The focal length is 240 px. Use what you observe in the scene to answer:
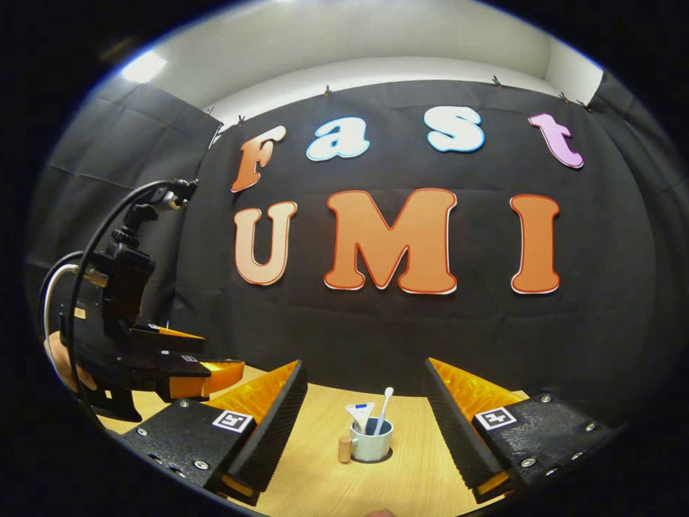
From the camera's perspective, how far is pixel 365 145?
2.145 feet

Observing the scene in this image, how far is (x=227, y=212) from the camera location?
854 mm

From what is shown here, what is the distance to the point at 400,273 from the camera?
0.564 m

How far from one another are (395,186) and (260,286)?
1.852 ft

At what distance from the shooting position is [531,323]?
0.419 meters

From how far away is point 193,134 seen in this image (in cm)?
84.3

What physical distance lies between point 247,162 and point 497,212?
0.960 meters

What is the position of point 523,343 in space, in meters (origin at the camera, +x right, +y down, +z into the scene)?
(0.464, 0.251, 0.424)

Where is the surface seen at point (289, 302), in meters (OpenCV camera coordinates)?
(-0.175, 0.157, 0.702)

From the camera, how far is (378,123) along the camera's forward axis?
65.0 cm

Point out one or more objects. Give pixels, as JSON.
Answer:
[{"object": "dark round coaster", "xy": [385, 457]}, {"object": "wooden desktop", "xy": [330, 481]}, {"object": "short wooden handle", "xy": [345, 450]}, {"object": "white toothpaste tube", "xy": [359, 413]}]

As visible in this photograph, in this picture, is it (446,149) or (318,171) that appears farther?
(318,171)

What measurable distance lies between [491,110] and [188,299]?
4.689ft

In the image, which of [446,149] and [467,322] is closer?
[467,322]

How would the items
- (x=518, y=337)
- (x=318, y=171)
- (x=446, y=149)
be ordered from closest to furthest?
(x=518, y=337) → (x=446, y=149) → (x=318, y=171)

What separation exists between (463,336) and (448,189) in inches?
17.16

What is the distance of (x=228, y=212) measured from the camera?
85.3cm

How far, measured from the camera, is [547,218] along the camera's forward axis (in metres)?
0.413
